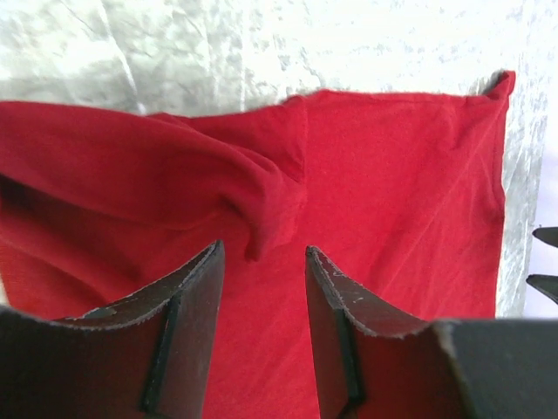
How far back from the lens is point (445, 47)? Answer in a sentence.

The distance between the lens and point (445, 47) is 34.5 cm.

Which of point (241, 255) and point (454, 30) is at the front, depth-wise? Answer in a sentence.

Between point (241, 255) and point (454, 30), the one that comes first in depth is point (241, 255).

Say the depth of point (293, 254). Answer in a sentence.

Looking through the camera, point (293, 254) is about 26.3 cm away.

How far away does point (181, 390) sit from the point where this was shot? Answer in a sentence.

From where the picture was taken, point (181, 390) is about 8.8 cm away.

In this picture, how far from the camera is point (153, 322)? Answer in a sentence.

The estimated depth of point (153, 322) from the camera is 6.9 cm.

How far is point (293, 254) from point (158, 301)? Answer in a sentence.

The direct distance between point (293, 254) and point (158, 301) works out to 18.4 cm.

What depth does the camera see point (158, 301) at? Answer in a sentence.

The range from the camera to point (158, 301) is 8.4 cm.

